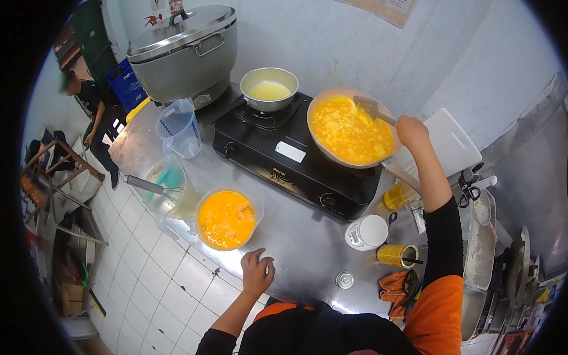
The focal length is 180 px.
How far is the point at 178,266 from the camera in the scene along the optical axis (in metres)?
1.20

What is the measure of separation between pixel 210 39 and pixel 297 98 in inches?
15.25

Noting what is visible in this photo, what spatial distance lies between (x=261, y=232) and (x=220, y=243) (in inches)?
7.54

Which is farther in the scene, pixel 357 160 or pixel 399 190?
pixel 399 190

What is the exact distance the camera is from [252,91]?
595 millimetres

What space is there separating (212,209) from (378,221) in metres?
0.50

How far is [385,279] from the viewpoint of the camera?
1.556ft

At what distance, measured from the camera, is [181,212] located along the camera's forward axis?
50.2 centimetres

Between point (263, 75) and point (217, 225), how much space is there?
0.52 metres

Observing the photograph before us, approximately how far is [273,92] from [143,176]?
0.60 m

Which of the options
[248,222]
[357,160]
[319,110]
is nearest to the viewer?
[248,222]

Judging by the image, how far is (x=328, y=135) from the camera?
496 millimetres

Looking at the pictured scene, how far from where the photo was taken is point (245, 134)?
0.65 m

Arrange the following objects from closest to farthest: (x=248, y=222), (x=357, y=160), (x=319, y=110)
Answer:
(x=248, y=222)
(x=357, y=160)
(x=319, y=110)

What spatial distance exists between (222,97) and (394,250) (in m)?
0.94

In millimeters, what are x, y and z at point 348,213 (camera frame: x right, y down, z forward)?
(198, 114, 540)

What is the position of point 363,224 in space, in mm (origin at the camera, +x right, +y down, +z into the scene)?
(256, 155, 542)

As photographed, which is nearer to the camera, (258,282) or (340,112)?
(258,282)

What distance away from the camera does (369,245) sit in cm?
52.2

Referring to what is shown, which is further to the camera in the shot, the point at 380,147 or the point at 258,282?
the point at 380,147

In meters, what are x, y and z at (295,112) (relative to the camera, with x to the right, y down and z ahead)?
(0.037, -0.235, 0.631)

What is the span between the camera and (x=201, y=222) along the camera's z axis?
1.303ft

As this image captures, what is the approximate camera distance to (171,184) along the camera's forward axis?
56.8cm
